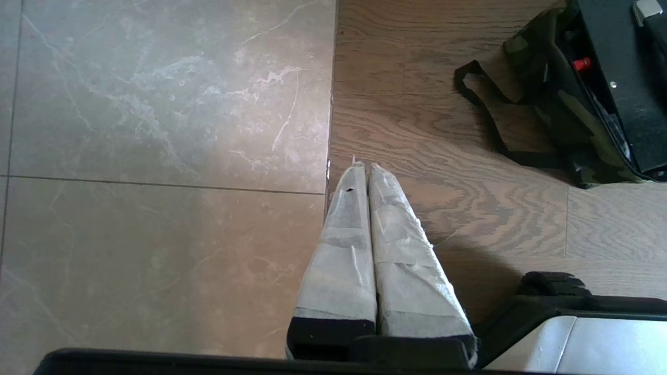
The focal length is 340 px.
(1) Is it point <247, 286> or the bag at <563, 103> that's farther from the camera?
Solution: point <247, 286>
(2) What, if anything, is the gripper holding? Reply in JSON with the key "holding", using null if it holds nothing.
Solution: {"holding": null}
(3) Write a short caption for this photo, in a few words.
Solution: Taped gripper above tile and wood flooring
(4) Can you measure the bag at <563, 103> to point <264, 87>, in inches? Number only.
Solution: 19.3
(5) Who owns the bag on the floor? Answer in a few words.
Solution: Can't tell from the photo.
